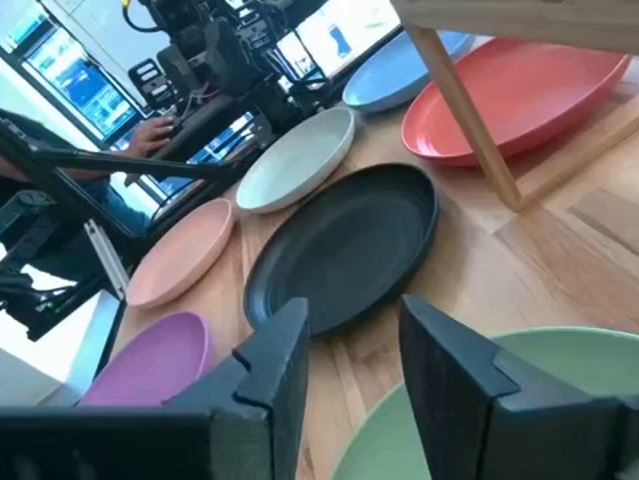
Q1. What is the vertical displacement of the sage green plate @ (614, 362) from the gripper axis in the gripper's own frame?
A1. down by 5.7 centimetres

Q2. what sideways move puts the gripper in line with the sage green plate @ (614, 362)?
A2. right by 11.9 centimetres

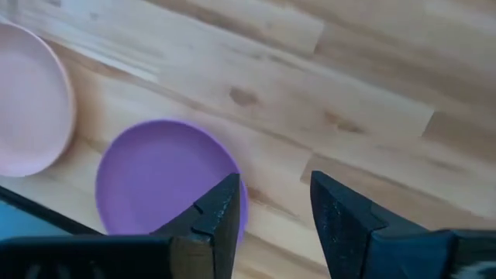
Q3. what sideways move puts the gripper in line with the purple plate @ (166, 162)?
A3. left by 12.2 centimetres

